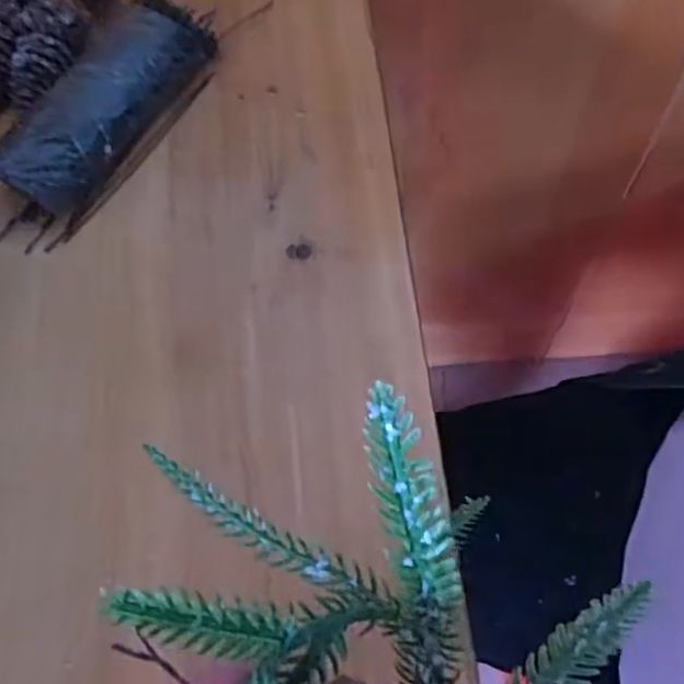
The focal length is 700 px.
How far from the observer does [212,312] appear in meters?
0.263

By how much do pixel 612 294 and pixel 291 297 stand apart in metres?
0.682

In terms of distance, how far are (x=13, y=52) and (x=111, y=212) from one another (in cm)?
8.3

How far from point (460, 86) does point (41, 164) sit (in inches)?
14.30

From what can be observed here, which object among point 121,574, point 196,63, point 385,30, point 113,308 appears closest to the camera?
point 121,574

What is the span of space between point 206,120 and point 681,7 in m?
0.351

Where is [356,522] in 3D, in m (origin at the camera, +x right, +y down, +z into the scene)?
(0.005, 0.057, 0.220)

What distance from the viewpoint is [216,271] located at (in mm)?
269

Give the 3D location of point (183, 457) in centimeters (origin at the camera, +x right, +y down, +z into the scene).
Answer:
(-5.4, 3.9, 23.9)

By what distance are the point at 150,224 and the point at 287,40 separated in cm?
11.1

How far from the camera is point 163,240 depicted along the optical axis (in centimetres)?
27.7

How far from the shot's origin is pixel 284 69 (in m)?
0.308

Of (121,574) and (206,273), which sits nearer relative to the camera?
(121,574)

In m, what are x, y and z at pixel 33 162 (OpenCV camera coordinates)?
(-0.115, -0.067, 0.264)

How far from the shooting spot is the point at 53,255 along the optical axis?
0.272 m

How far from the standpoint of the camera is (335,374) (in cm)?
24.9

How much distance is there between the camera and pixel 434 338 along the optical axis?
912 millimetres

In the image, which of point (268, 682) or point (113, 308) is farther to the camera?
point (113, 308)

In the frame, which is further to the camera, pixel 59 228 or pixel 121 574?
pixel 59 228

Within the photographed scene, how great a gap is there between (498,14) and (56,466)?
1.326 ft

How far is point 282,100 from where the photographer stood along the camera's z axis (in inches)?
11.87

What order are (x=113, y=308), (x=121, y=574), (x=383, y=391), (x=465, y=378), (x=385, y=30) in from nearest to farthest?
(x=383, y=391) → (x=121, y=574) → (x=113, y=308) → (x=385, y=30) → (x=465, y=378)

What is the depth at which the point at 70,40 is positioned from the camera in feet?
0.981
